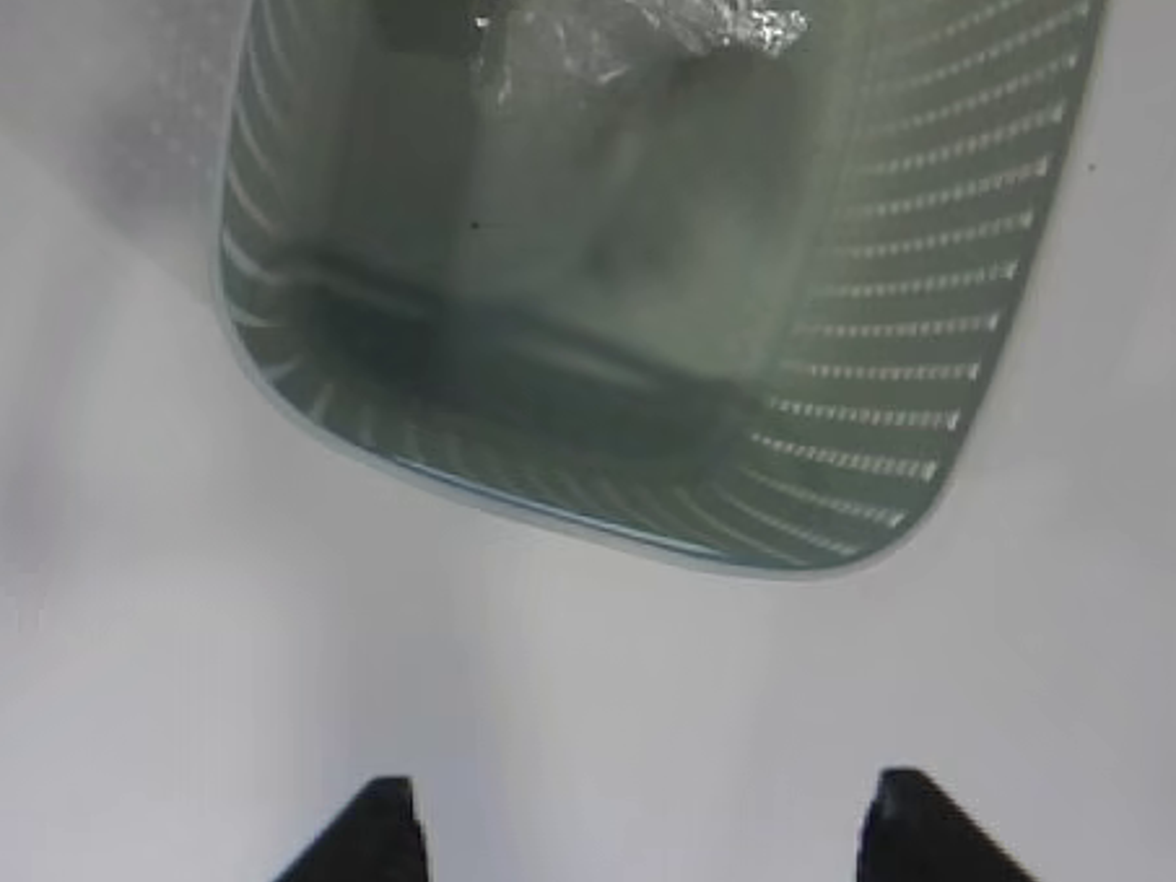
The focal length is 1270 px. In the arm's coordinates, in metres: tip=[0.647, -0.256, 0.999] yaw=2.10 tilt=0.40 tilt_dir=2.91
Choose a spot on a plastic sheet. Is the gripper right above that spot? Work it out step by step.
Plastic sheet: at (624, 16)
Where the gripper would land: (391, 530)
Gap right in the image ≈ 0.053 m
Gap up in the image ≈ 0.118 m
Image right, in the arm's axes = (cos(yaw), sin(yaw)) = (cos(2.10), sin(2.10)) = (-0.505, 0.863)
Image up, in the arm's axes = (-sin(yaw), cos(yaw)) = (-0.863, -0.505)
Move = gap right × image right + gap up × image up = 0.053 × (-0.505, 0.863) + 0.118 × (-0.863, -0.505) = (-0.129, -0.014) m
Target = tip + move = (0.647, -0.256) + (-0.129, -0.014) = (0.518, -0.270) m
Length of the move = √((-0.129)² + (-0.014)²) = 0.130 m
Lined up (within 0.02 m)? 0.130 ≥ 0.02, so no
